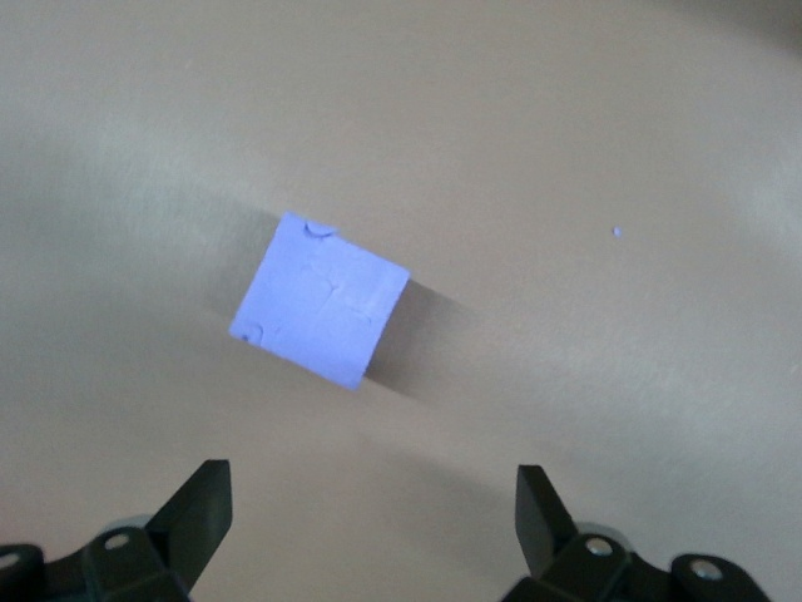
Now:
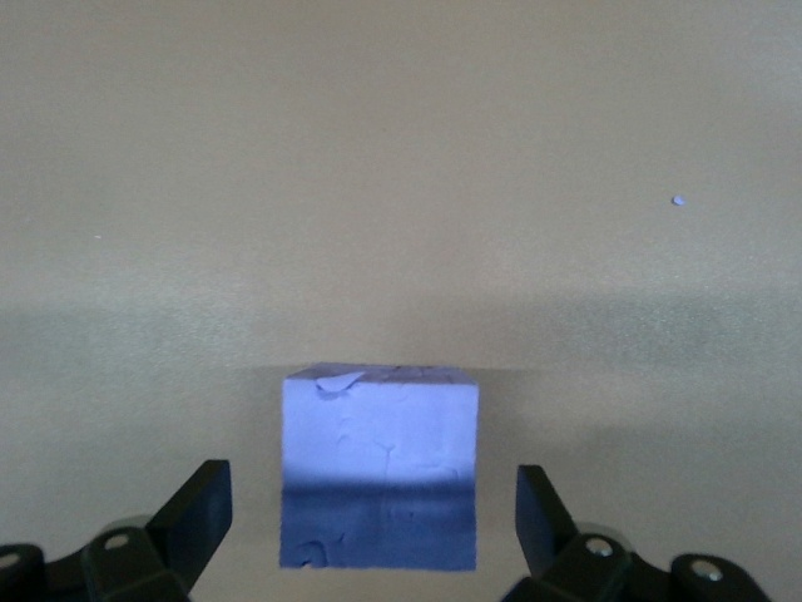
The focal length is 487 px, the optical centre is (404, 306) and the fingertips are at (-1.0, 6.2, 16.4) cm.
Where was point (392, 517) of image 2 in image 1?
[317, 331]
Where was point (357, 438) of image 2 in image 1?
[316, 271]
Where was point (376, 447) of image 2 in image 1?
[326, 282]
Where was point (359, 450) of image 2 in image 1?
[314, 279]
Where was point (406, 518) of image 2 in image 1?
[326, 336]
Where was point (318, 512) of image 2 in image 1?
[269, 308]
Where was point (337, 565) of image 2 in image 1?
[267, 346]
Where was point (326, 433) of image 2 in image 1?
[298, 258]
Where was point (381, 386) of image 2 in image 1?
[347, 244]
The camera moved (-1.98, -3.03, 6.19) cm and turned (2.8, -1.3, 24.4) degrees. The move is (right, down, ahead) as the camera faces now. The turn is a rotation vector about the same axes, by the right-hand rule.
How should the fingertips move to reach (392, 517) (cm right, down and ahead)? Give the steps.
Same point in image 1: (317, 331)
Lens distortion: small
With the camera's turn undone = (317, 331) rotated by (-2.8, 1.3, -24.4) degrees = (351, 386)
Shift in y = 386 - 517 = -131 px
Pixels from centre = 386 - 306 = 80 px
Depth = (focal length * move down - pixels from centre * move ahead) / shift = (487 * (-3.03) - 80 * 6.19) / (-131) = (-1475.61 - 495.2) / (-131) = -1970.81 / (-131) = 15.0 cm
Right of the camera = (x - centre x) * depth / focal length = (392 - 404) * 15.0 / 487 = -0.4 cm
Down from the camera = (y - centre y) * depth / focal length = (517 - 306) * 15.0 / 487 = 6.5 cm
Offset = (right, down, depth) - fingertips = (-0.4, 6.5, 15.0) - (-1.0, 6.2, 16.4) = (0.6, 0.3, -1.4) cm
Would closing now pinch that exact spot? yes
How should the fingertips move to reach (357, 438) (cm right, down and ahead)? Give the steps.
Same point in image 1: (316, 271)
Lens distortion: small
With the camera's turn undone = (316, 271) rotated by (-2.8, 1.3, -24.4) degrees = (326, 331)
Shift in y = 331 - 438 = -107 px
Pixels from centre = 331 - 306 = 25 px
Depth = (focal length * move down - pixels from centre * move ahead) / shift = (487 * (-3.03) - 25 * 6.19) / (-107) = (-1475.61 - 154.75) / (-107) = -1630.36 / (-107) = 15.2 cm
Right of the camera = (x - centre x) * depth / focal length = (357 - 404) * 15.2 / 487 = -1.5 cm
Down from the camera = (y - centre y) * depth / focal length = (438 - 306) * 15.2 / 487 = 4.1 cm
Offset = (right, down, depth) - fingertips = (-1.5, 4.1, 15.2) - (-1.0, 6.2, 16.4) = (-0.5, -2.1, -1.2) cm
Would closing now pinch that exact spot? no
